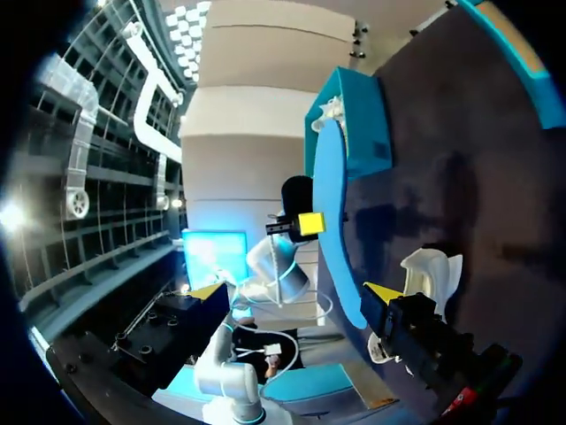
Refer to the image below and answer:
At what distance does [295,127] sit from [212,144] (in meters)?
0.812

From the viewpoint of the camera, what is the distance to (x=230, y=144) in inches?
61.64

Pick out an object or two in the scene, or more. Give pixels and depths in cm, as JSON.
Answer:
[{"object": "shoe", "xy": [432, 271], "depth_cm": 22.8}, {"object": "insole", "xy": [331, 204], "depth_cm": 19.0}]

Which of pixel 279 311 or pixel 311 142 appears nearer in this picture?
pixel 311 142

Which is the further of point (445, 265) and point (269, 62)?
point (269, 62)

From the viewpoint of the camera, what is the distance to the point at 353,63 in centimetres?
170.4

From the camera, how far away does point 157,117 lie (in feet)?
13.190

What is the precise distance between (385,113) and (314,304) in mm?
2288

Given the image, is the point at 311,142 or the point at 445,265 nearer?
the point at 445,265

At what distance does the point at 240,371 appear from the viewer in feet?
1.196

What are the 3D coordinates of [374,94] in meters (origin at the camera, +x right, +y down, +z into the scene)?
(0.229, -0.358, 0.417)

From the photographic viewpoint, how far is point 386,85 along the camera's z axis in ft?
1.282

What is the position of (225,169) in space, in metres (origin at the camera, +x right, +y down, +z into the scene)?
(-0.697, -0.479, 1.712)

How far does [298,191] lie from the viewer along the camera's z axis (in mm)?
320

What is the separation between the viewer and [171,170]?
5527mm

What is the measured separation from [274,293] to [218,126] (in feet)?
5.332

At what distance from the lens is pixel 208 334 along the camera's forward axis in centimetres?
7.6

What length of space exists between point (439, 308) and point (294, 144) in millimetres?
1718
